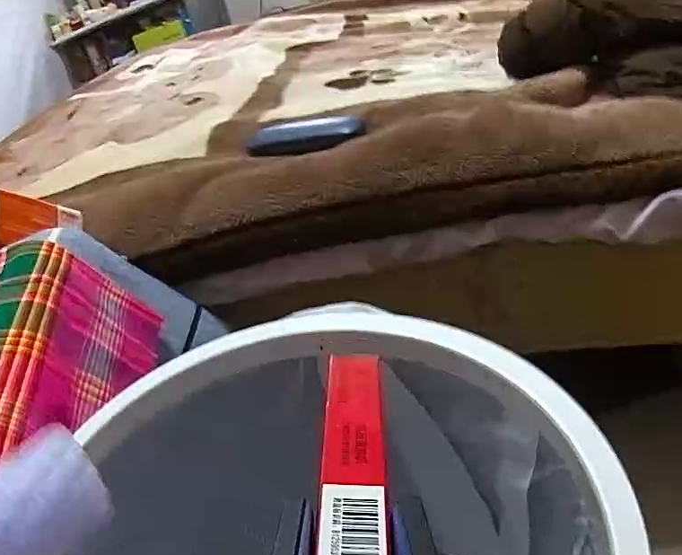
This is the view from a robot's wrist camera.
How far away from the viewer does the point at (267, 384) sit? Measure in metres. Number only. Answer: 0.248
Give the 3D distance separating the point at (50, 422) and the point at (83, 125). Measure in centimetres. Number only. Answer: 95.2
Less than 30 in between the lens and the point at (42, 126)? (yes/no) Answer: No
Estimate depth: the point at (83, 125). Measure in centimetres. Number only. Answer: 106.3
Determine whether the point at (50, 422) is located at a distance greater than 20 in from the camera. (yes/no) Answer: No
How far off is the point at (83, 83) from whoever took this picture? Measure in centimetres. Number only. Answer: 230.2
